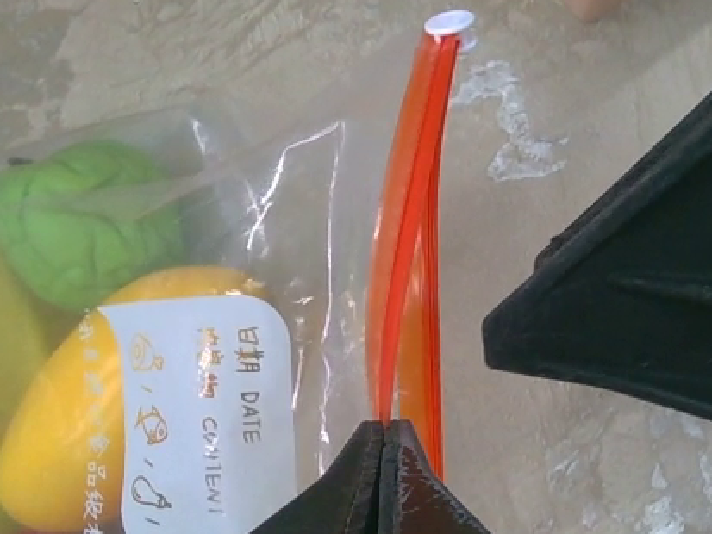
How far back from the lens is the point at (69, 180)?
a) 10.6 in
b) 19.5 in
a)
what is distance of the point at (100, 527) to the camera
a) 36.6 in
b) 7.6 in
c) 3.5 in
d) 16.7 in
b)
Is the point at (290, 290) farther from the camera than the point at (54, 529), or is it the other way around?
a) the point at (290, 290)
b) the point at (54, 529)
a)
